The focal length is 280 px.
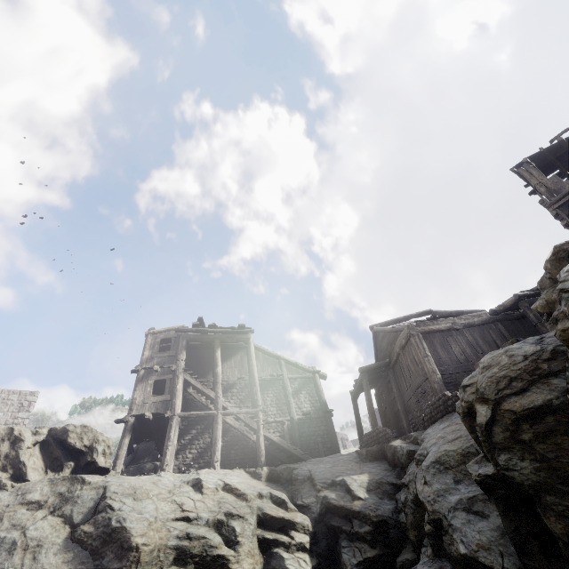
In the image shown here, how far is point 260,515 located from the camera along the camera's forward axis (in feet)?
33.0

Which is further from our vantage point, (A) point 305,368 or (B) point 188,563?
(A) point 305,368

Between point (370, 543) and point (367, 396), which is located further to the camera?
point (367, 396)

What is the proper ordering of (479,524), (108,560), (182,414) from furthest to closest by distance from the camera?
1. (182,414)
2. (108,560)
3. (479,524)

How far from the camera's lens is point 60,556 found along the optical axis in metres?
7.47

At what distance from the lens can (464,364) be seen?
1480cm

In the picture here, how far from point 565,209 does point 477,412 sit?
1159cm

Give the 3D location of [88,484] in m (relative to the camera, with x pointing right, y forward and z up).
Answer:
(-6.33, 9.19, -6.45)

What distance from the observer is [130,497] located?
880 cm

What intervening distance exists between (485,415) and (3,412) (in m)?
28.8

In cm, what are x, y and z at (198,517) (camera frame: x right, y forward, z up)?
(-279, 925, -759)

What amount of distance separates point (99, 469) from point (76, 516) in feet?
7.52

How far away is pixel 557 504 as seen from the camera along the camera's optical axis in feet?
12.2

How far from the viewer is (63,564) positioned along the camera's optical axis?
7.32 metres

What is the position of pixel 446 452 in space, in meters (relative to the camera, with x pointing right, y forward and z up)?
(4.21, 7.39, -4.35)

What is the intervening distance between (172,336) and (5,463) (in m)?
9.85

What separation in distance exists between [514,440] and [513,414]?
0.37 meters

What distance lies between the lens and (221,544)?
8.76 meters

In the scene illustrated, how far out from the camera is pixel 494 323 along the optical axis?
16.4 m

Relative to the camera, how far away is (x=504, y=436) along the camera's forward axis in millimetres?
4359

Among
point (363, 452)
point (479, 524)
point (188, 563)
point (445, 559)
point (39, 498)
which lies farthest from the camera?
point (363, 452)

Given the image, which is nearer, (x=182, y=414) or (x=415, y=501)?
(x=415, y=501)

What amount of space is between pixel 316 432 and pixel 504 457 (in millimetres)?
16083
